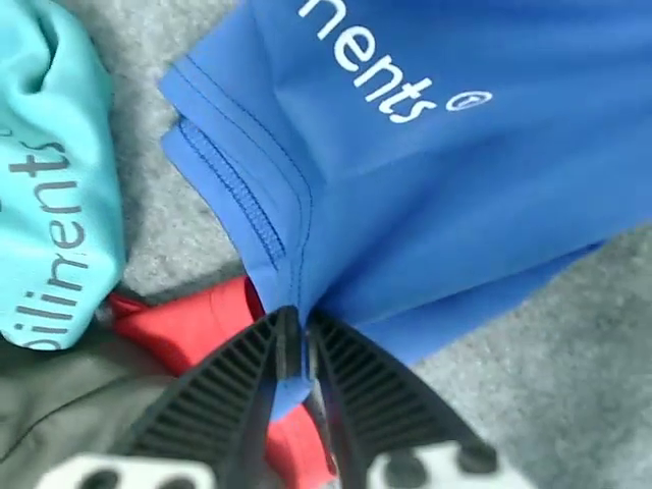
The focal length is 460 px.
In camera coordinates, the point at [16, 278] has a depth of 16 cm.
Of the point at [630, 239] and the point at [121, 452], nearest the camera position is the point at [121, 452].
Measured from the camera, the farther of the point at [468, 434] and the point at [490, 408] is the point at [490, 408].
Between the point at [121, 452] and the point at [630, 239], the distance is 18 cm.
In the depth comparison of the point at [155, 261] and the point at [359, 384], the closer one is the point at [359, 384].
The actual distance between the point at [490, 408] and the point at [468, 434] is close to 14 cm.
